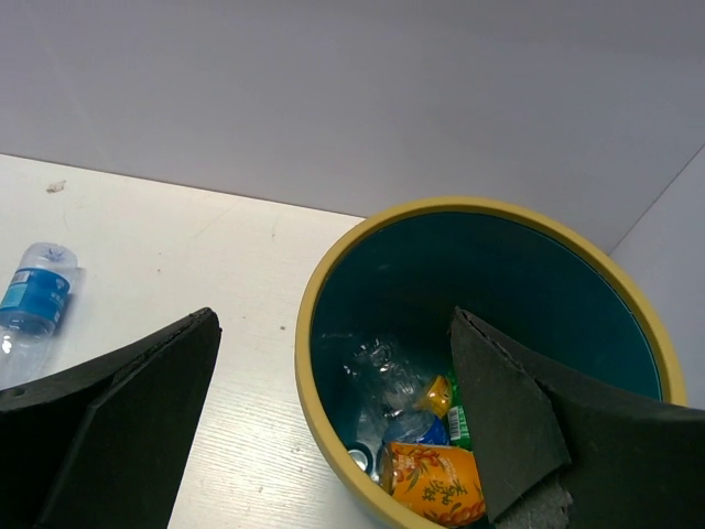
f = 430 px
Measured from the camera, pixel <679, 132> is 48.1 centimetres away.
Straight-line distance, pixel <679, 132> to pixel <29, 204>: 91.4 centimetres.
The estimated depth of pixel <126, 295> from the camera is 60.0 centimetres.
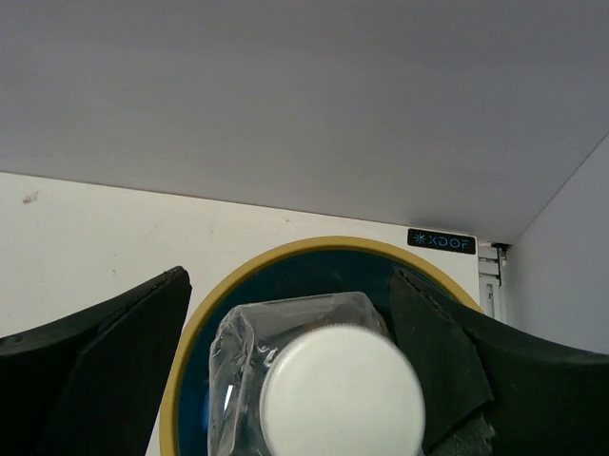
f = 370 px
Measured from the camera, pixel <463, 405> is 8.0 centimetres away.
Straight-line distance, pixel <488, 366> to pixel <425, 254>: 56.8 centimetres.
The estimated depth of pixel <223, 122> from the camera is 52.1 centimetres.
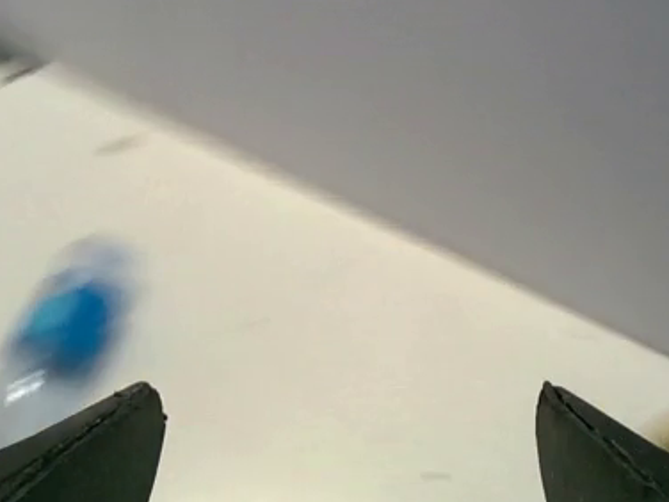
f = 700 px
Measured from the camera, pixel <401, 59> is 56.6 centimetres away.
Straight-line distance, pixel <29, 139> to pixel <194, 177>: 18.1 centimetres.
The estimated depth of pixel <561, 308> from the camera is 66.0 centimetres.
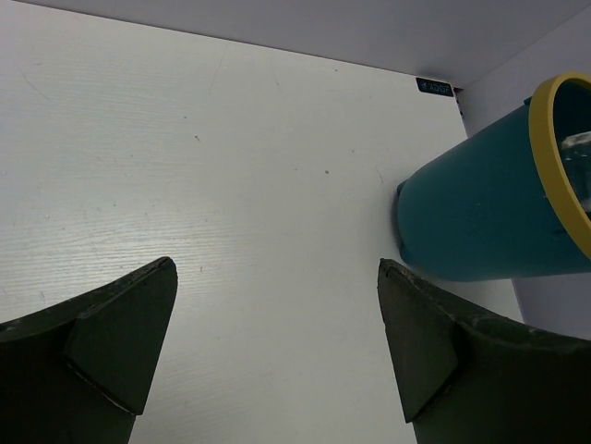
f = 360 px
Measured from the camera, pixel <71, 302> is 9.6 centimetres away.
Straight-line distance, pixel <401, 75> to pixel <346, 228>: 37.2 centimetres.
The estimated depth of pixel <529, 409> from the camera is 5.8 centimetres.
